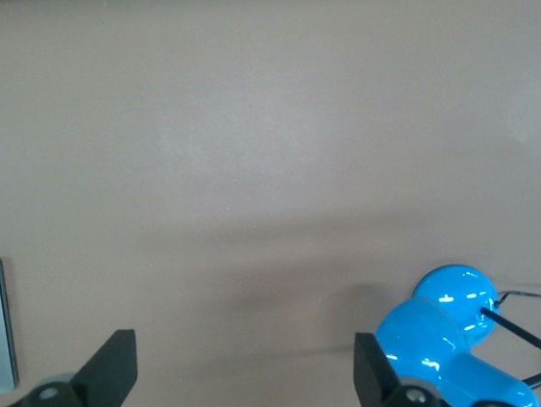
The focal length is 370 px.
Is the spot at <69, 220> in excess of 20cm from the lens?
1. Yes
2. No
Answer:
1
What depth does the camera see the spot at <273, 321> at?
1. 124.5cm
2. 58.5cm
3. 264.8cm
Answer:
2
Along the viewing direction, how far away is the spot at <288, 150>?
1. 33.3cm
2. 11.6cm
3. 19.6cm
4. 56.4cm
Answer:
4
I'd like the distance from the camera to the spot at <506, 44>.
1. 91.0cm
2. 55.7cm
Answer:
2
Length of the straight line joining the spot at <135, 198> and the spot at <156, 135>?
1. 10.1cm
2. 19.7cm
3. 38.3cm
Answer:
1
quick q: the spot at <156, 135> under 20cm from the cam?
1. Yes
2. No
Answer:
2
